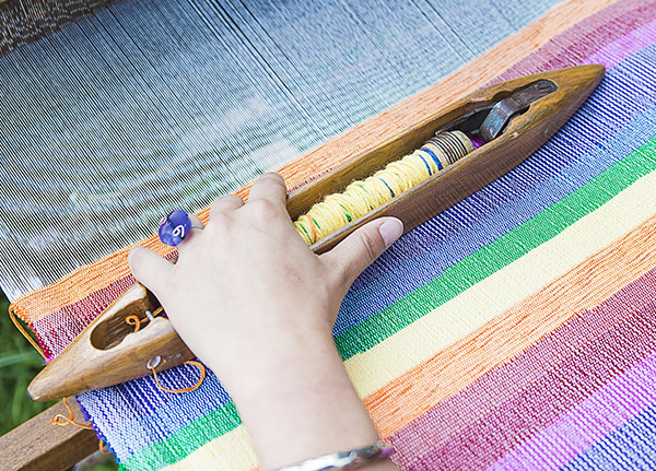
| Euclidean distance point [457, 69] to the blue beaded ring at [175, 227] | 25.0 cm |
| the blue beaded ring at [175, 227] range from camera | 45.4 cm |
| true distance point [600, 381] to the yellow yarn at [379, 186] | 15.1 cm |
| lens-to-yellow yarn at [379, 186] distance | 49.4 cm |
